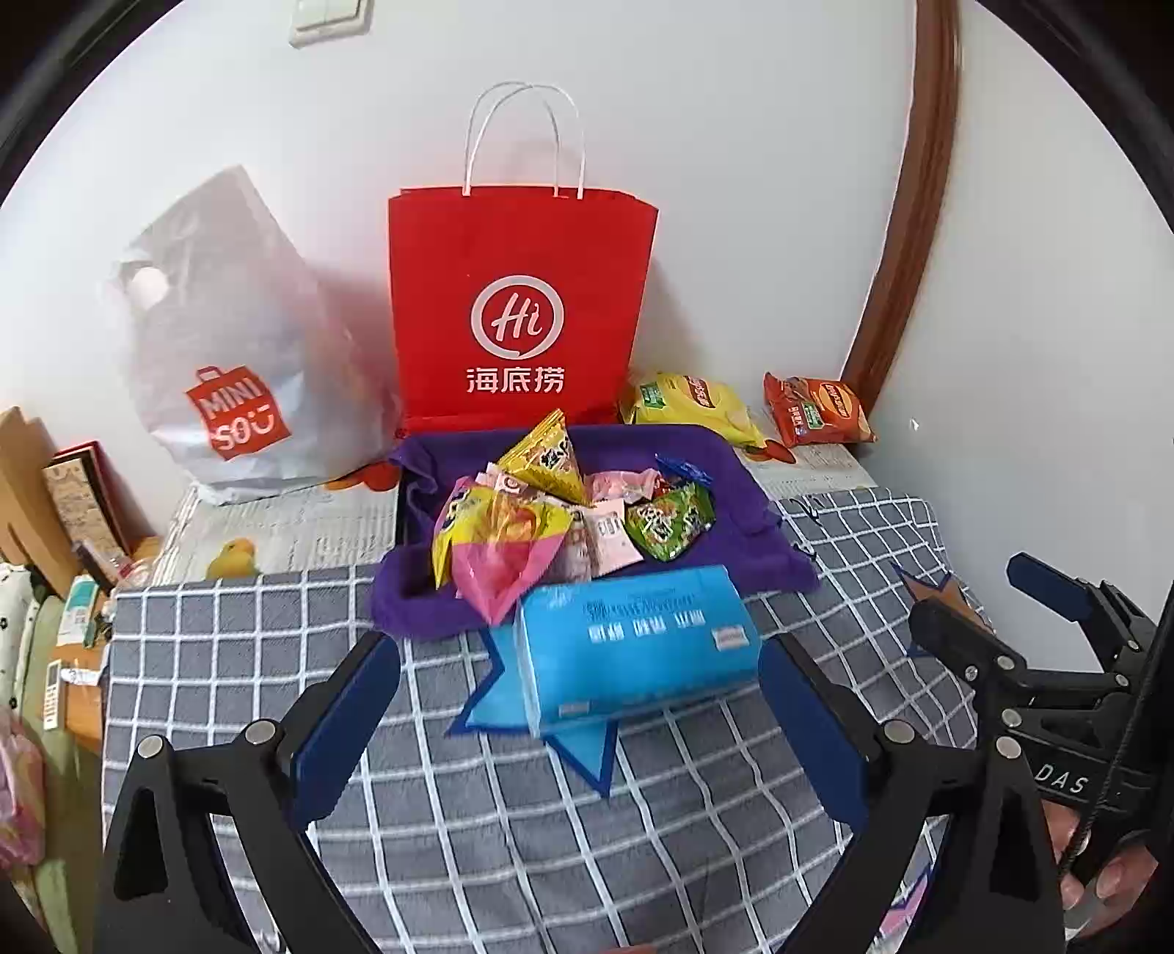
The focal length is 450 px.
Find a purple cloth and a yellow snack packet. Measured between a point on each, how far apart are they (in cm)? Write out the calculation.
Purple cloth: pixel (748, 541), depth: about 40.7 cm
Yellow snack packet: pixel (544, 461), depth: about 38.1 cm
Offset across the image: about 20.3 cm
Depth offset = 40.7 - 38.1 = 2.6 cm
Straight-line distance = sqrt(offset across the image^2 + depth offset^2) = sqrt(20.3^2 + 2.6^2) = 20.5 cm
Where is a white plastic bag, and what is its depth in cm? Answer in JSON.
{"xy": [246, 379], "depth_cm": 29.4}
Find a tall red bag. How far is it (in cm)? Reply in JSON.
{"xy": [515, 286], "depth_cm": 35.7}
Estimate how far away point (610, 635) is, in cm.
26.7
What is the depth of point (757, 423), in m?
0.61
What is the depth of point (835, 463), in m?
0.56
